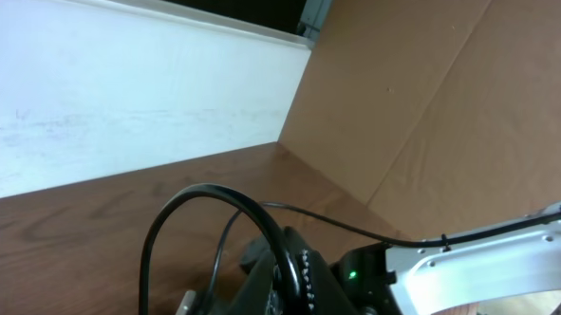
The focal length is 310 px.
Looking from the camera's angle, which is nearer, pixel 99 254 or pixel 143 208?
pixel 99 254

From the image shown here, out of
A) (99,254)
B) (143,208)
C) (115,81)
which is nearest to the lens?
(99,254)

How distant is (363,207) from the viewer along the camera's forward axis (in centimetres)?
99.8

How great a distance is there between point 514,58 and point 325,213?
61.0 cm

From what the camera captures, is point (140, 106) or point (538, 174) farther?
point (538, 174)

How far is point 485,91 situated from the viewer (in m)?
0.751

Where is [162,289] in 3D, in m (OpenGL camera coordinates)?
(-0.195, -0.219, -0.515)

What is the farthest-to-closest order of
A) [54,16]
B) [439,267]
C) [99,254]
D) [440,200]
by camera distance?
[440,200] > [99,254] > [54,16] > [439,267]

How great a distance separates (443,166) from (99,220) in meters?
0.842

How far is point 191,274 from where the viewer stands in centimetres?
55.9

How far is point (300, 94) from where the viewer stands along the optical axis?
108.1cm

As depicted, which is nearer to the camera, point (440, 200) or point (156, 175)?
point (156, 175)

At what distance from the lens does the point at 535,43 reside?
2.216ft

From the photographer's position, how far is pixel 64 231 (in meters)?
0.541

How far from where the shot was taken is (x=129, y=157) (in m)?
0.708

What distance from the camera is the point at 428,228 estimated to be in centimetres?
90.2

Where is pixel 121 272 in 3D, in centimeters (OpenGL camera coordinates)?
(-26.1, -19.0, -51.5)

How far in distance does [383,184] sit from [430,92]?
1.009 feet

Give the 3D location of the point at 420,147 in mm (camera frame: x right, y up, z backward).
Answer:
(402, 29, -872)

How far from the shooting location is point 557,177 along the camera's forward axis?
69.4 cm

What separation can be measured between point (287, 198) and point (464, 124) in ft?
1.694

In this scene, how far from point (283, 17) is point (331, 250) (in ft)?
2.467

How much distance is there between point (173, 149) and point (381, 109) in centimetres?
60.2
